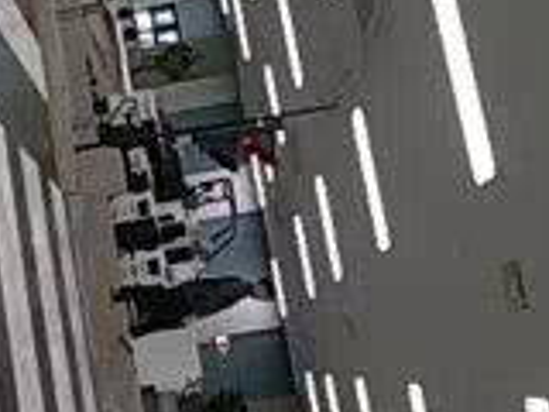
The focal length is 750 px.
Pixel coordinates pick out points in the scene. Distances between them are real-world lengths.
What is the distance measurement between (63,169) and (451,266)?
332.9 centimetres

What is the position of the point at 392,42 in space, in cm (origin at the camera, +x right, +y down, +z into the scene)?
(79.9, -114.8, 573.2)

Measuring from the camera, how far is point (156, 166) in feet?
33.050

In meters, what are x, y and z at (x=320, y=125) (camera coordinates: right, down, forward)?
(0.456, -0.866, 8.543)

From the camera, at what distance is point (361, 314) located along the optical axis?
26.560 feet

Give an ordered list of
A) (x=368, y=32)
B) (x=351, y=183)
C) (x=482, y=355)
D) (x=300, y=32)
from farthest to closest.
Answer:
(x=300, y=32) → (x=351, y=183) → (x=368, y=32) → (x=482, y=355)

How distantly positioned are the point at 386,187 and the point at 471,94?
214.6cm

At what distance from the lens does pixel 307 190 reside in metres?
10.082

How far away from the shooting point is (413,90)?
17.787 feet

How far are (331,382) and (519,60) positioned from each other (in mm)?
7423

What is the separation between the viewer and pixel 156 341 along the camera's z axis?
870.2 cm

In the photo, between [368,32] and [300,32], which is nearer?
[368,32]

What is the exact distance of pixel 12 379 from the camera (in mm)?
3693

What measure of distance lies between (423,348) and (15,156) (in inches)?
135.17

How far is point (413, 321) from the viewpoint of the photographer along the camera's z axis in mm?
6217

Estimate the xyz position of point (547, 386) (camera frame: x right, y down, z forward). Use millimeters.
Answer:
(1342, 918, 4012)

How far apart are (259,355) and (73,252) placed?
27.505 feet

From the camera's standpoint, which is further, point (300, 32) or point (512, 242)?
point (300, 32)

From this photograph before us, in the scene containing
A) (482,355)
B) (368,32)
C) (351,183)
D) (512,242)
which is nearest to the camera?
(512,242)

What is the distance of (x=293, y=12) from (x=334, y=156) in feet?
6.003

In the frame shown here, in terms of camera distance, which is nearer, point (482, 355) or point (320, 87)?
point (482, 355)

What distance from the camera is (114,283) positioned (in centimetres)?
772.6

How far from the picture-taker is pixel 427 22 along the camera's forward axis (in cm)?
500.0
